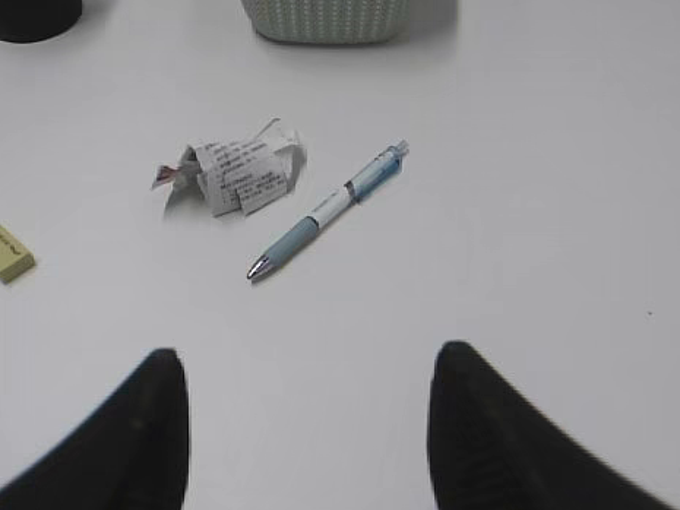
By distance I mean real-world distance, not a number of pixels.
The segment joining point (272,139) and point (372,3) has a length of 132 mm.
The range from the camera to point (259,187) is 429 mm.
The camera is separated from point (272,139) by 446 mm.
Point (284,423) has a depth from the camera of 353 mm.
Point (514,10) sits 561 mm from the camera.
